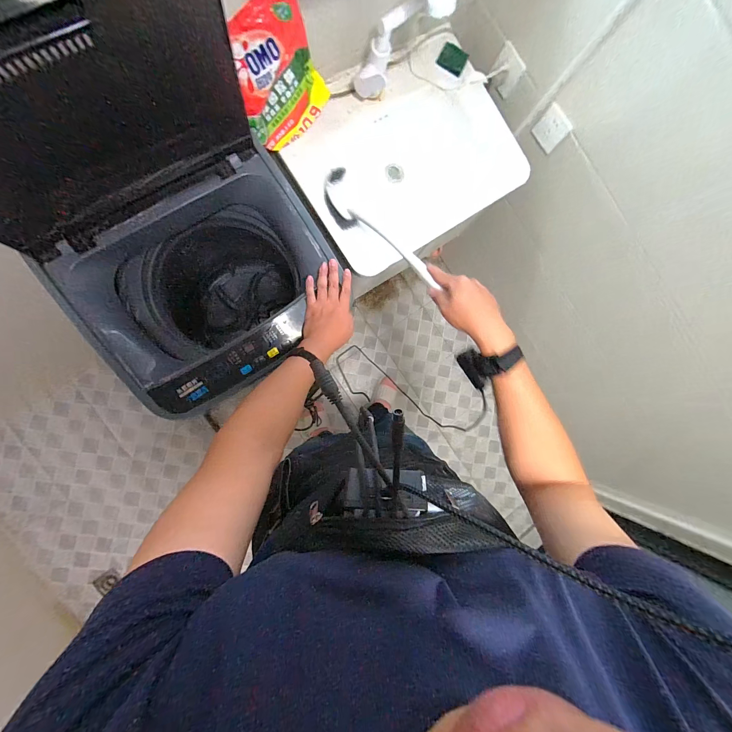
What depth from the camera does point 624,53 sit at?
0.697 meters

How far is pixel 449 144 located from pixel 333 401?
101.0 centimetres

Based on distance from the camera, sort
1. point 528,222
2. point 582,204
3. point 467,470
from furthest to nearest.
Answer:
point 467,470
point 528,222
point 582,204

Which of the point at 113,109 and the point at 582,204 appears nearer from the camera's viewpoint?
the point at 113,109

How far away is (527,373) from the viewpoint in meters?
0.471

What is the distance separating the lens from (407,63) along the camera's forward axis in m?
0.845

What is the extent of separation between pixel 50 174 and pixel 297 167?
1.758 ft

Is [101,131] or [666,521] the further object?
[666,521]

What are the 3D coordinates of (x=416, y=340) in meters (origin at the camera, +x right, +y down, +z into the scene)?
(0.283, -0.146, 1.739)

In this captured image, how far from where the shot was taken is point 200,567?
25.7cm

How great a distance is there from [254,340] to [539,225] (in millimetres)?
1152

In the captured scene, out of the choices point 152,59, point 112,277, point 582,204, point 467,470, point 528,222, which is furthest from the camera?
point 467,470

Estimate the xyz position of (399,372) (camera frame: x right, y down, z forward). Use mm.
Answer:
(179, 37, 1679)

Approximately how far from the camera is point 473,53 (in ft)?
2.989

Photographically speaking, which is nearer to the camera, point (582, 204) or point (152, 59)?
point (152, 59)

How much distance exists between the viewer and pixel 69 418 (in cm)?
142.8

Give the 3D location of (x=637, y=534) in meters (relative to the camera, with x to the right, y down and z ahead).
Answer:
(1.388, 0.859, 1.583)

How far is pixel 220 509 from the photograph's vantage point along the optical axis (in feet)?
1.008

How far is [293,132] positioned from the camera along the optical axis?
752 mm

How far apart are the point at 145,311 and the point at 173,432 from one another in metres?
0.962

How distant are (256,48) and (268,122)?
0.130 meters

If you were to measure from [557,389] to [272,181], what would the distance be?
140.6 centimetres

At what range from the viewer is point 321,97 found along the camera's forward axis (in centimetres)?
76.3
